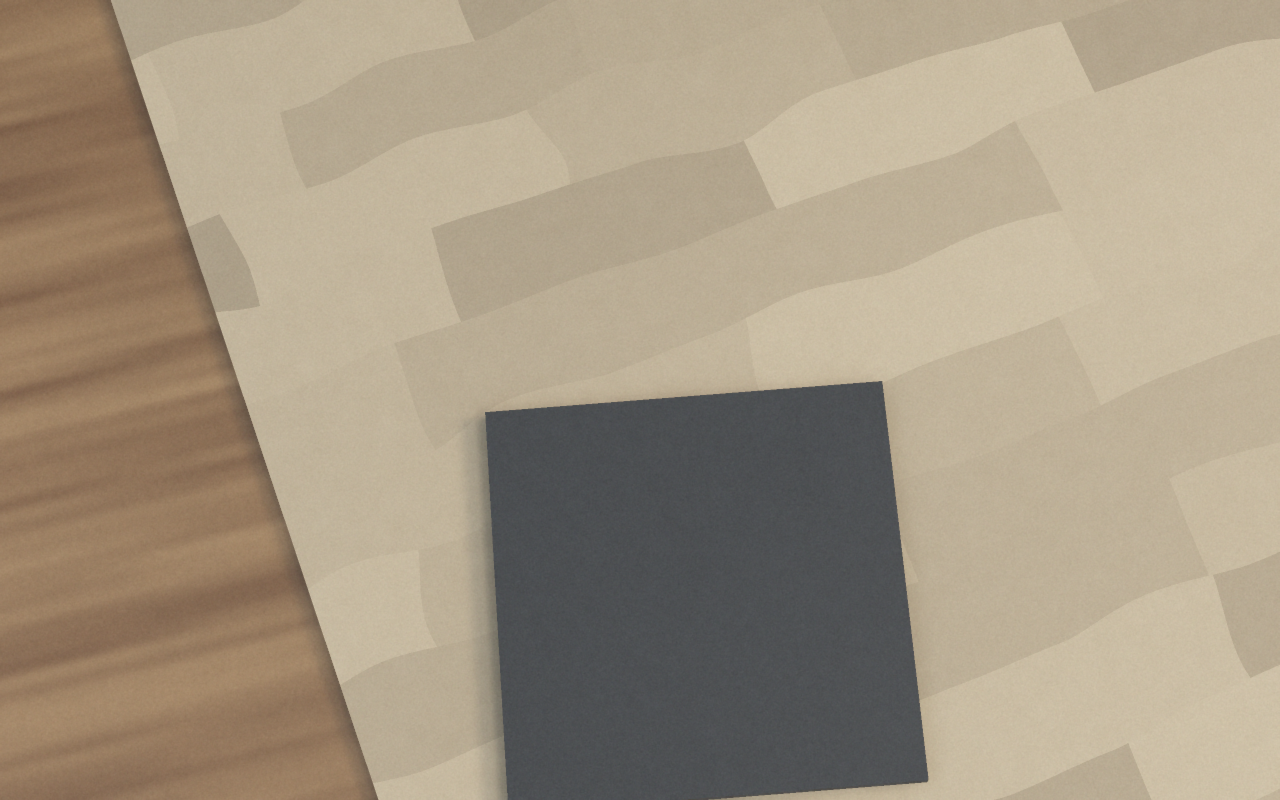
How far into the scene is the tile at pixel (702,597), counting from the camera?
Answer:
Roughly 330 mm.
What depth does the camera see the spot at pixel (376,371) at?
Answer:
Roughly 344 mm.
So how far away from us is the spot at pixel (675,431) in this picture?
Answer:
Roughly 338 mm.
